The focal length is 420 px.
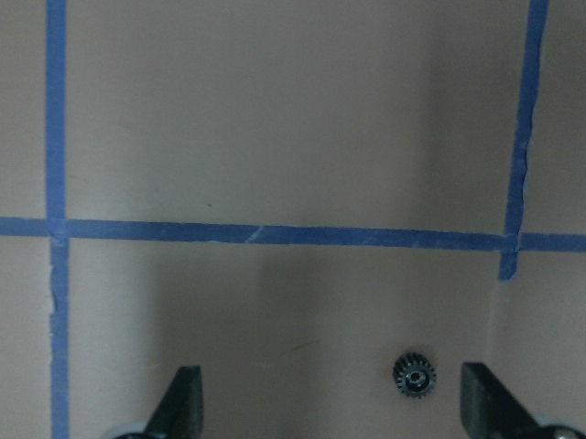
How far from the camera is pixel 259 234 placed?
0.224 m

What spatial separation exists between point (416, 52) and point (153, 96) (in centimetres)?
13.4

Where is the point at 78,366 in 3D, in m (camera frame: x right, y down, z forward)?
(-0.118, 0.080, 0.229)

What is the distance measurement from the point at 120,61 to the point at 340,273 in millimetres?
155

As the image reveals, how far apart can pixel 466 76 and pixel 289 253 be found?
0.130 metres

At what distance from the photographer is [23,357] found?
22.6cm

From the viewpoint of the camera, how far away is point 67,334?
0.226 meters

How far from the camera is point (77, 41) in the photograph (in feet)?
0.676

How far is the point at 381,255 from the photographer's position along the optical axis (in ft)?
0.749

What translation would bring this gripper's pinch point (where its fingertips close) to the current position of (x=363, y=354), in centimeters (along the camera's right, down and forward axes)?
(2.5, 1.7, 7.5)

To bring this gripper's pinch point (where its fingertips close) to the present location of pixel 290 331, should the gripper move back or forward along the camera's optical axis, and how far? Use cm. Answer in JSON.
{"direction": "forward", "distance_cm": 7.2}

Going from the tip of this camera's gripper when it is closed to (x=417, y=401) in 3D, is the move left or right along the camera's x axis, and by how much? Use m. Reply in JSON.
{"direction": "right", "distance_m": 0.057}

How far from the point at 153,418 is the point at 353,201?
14.5 cm

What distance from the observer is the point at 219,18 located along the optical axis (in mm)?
208

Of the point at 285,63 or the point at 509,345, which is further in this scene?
the point at 509,345

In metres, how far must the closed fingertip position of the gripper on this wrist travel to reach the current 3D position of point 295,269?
0.075

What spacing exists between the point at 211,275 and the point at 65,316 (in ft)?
0.264

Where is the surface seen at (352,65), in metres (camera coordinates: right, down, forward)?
(0.028, -0.078, 0.214)

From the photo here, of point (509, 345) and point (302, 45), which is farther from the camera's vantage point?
point (509, 345)

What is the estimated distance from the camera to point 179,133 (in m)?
0.215

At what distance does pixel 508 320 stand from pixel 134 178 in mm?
217

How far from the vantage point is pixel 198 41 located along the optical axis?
20.9 cm

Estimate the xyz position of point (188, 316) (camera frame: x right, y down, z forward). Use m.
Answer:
(-0.059, 0.053, 0.228)

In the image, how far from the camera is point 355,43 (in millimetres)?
213

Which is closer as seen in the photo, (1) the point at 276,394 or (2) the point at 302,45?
(2) the point at 302,45
